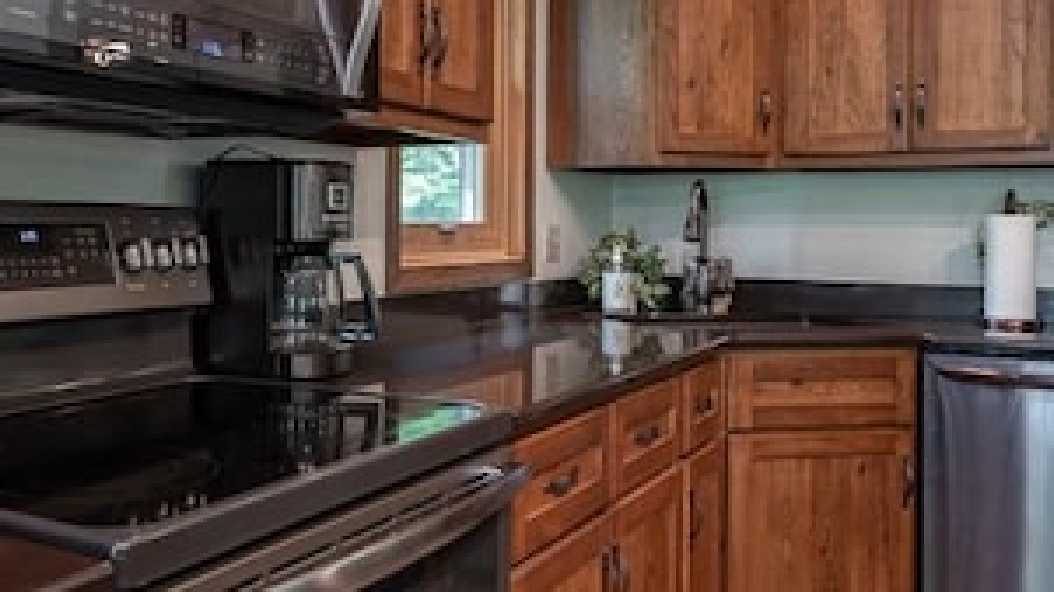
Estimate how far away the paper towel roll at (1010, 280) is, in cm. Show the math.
Edge pixels: (1010, 211), (1010, 332)
Physical size ≈ 32.5 cm
Apparent size = 332 - 211 = 121 px
Focal length ≈ 1110 px
Distance from the camera = focal length × physical size / apparent size = 1110 × 32.5 / 121 = 298.1 cm
